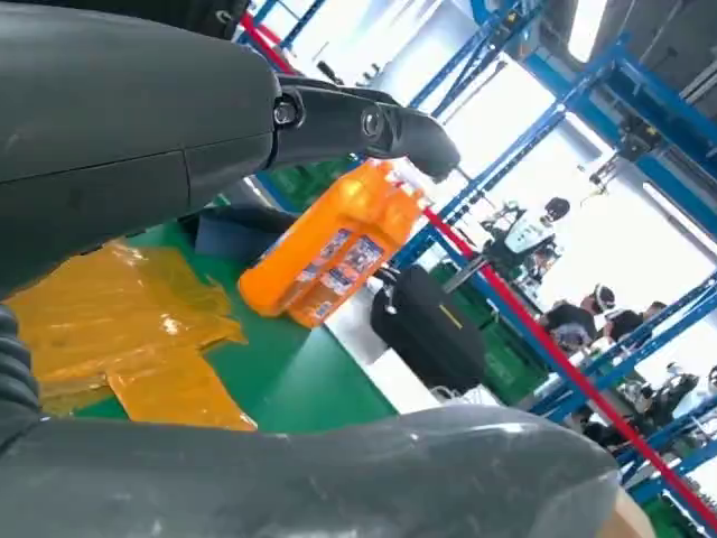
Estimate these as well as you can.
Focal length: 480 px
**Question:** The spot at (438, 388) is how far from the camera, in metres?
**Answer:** 0.936 metres, roughly.

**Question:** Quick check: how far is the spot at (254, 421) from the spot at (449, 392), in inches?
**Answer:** It comes to 20.9 inches.

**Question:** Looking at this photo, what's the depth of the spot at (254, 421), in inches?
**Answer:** Maybe 20.1 inches.

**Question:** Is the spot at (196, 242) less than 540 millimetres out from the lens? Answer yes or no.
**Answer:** No

